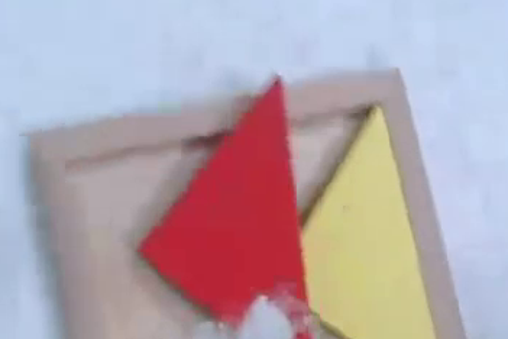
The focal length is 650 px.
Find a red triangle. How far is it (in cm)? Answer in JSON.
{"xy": [233, 231], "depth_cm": 20.7}
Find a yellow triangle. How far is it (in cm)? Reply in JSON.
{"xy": [371, 268], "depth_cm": 21.1}
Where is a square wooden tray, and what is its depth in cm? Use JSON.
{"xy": [96, 254], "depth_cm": 20.7}
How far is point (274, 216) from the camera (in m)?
0.208
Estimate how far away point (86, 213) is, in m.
0.208
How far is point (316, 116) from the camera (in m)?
0.217
